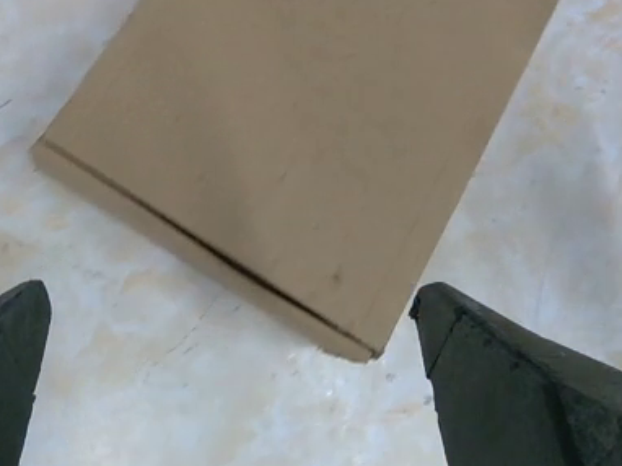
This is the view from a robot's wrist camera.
The point at (445, 245) is farther from the camera than the point at (223, 224) by 11.4 centimetres.
The point at (383, 266) sits 30.4 centimetres from the camera.
The range from the camera to the point at (57, 452) is 30.1 centimetres.
A string stretched from the point at (383, 266) to the point at (144, 413) would measure 14.1 centimetres.
In this image, the depth of the point at (51, 259) is roughly 30.6 centimetres.
From the point at (57, 452) to the point at (82, 54) it is 20.2 centimetres.
By my estimate, the point at (144, 413) is 31.8 centimetres from the camera.
The direct distance between the point at (51, 259) and the point at (445, 245) works out to 22.5 centimetres.
